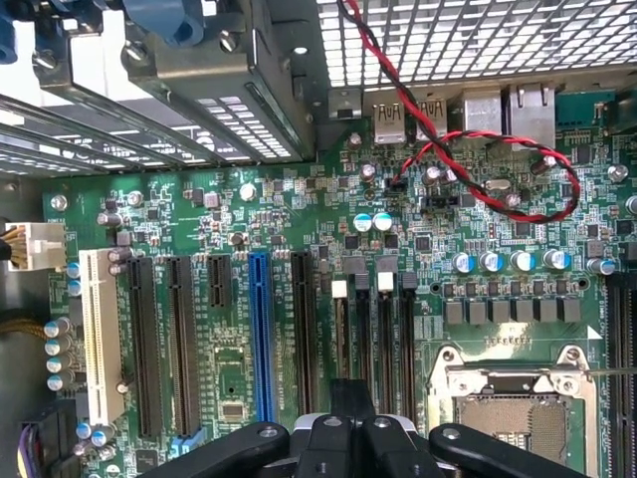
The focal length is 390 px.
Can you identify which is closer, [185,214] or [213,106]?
[213,106]

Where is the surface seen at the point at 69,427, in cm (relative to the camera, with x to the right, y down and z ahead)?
(-12.7, 9.4, 19.8)

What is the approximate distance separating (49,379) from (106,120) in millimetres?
151

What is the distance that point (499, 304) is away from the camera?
0.582 ft

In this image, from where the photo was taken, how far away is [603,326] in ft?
0.589

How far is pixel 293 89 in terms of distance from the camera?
0.428ft

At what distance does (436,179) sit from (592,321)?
0.098 meters

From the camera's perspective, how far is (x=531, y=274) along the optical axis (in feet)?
0.597

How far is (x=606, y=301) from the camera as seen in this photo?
0.179m

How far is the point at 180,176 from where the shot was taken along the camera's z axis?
0.197 meters

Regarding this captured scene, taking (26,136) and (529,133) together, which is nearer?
(26,136)

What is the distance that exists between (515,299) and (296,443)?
13.1 cm

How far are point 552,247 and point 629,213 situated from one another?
0.121 feet

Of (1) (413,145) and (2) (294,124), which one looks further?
(1) (413,145)

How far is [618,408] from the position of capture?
17.6cm

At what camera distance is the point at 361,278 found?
0.172 metres

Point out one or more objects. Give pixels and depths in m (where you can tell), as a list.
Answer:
- bare processor socket (518, 409): 0.183 m
- red-and-black twisted wire (467, 158)

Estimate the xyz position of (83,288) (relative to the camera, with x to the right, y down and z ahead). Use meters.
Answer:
(-0.113, 0.022, 0.187)
